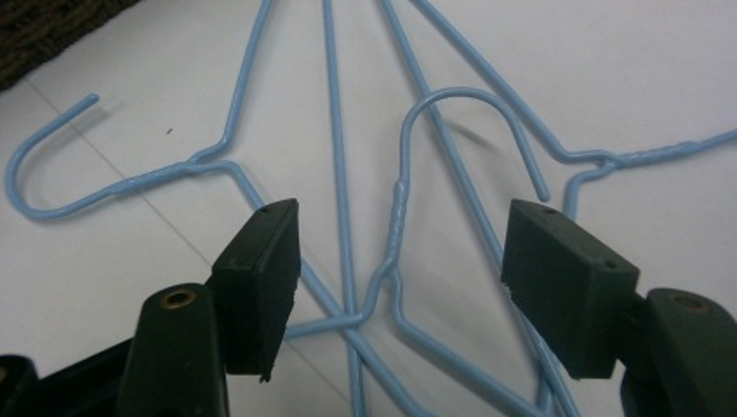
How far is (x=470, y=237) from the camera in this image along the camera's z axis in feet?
0.511

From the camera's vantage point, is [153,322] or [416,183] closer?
[153,322]

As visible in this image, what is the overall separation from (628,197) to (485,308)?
3.13 inches

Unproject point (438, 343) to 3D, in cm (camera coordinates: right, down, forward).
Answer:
(2.6, 5.0, 13.9)

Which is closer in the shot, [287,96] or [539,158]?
[539,158]

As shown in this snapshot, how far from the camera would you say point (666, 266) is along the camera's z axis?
0.146m

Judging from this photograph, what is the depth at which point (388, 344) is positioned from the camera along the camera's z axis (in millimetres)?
141

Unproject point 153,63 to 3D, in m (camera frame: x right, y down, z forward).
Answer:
(-0.116, -0.079, 0.204)

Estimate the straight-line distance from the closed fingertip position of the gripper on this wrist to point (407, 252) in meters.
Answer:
0.045

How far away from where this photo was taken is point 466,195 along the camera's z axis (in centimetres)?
16.3

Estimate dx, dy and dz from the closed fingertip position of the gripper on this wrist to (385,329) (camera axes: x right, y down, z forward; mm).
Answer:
(-2, 40, 31)

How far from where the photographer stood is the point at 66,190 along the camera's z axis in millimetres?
175

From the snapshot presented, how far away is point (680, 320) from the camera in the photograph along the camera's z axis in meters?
0.061

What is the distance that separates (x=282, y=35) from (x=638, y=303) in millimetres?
203

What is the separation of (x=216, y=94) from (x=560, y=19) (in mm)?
186

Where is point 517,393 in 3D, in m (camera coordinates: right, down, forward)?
(0.053, 0.065, 0.132)

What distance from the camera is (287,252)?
0.285ft

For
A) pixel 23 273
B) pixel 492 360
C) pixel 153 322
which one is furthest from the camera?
pixel 23 273

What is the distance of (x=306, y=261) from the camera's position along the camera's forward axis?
156mm

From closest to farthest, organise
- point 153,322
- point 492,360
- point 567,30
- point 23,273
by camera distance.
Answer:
point 153,322 < point 492,360 < point 23,273 < point 567,30

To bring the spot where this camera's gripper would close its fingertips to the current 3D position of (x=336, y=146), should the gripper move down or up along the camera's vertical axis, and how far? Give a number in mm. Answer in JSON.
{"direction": "up", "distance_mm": 35}

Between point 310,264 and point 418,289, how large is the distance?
45 millimetres

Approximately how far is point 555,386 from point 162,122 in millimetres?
206

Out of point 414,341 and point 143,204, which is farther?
point 143,204

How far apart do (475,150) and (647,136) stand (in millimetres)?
78

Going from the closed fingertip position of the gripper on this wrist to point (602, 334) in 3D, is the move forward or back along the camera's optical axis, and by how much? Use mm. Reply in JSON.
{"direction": "back", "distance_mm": 41}

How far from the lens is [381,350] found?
14.0cm
